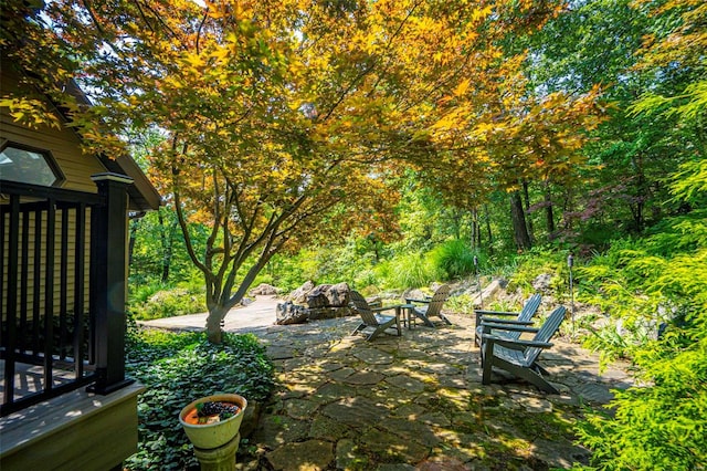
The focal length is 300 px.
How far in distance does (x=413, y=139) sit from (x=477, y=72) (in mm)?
2297

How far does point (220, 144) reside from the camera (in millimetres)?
2791

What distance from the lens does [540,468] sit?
7.22 feet

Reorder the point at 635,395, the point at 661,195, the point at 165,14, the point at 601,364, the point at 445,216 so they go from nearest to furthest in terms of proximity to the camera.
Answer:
the point at 635,395 < the point at 601,364 < the point at 165,14 < the point at 661,195 < the point at 445,216

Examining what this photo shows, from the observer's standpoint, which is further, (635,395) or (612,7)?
(612,7)

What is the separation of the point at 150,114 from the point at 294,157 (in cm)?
119

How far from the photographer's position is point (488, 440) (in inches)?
99.7

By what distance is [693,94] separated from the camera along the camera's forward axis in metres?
1.69

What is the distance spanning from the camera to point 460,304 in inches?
316

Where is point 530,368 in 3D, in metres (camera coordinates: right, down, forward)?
(2.13, 1.60, 3.58)

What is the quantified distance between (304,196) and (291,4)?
2.17 m

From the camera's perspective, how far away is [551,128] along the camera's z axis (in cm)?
265

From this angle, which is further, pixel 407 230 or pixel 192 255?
pixel 407 230

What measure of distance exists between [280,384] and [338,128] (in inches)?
123

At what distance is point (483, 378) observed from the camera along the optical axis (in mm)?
3594

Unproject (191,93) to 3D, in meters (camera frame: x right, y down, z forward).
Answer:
(-1.26, -1.10, 2.31)

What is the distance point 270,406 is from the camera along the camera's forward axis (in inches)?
125

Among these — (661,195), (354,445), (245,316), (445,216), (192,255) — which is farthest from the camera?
(445,216)

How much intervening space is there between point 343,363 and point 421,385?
131cm

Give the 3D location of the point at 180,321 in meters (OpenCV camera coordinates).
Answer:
(-4.92, 2.44, 8.47)

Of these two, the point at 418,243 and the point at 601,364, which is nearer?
the point at 601,364

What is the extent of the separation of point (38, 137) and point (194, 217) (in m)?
2.65

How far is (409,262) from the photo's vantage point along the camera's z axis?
33.4 feet
